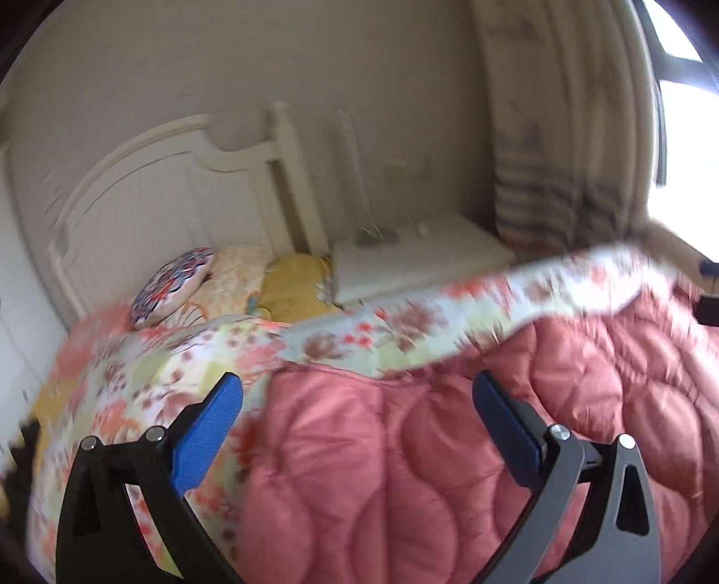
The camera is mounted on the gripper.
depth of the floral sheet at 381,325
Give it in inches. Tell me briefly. The distance from the camera to the floral sheet at 381,325 is 14.3 in.
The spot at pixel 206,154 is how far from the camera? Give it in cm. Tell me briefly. From the lens, the spot at pixel 206,154 is about 78.2 cm away.
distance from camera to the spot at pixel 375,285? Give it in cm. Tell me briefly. Seen from the camera, the spot at pixel 375,285 lies at a depth of 73.0 cm.
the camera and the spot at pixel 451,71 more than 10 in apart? yes
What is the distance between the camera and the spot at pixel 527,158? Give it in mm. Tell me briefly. In this image, the depth of the spot at pixel 527,158 is roughly 637 mm.
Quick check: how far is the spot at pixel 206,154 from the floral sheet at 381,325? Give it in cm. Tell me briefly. Between the spot at pixel 206,154 and the floral sheet at 381,325, the distance is 87.4 cm.
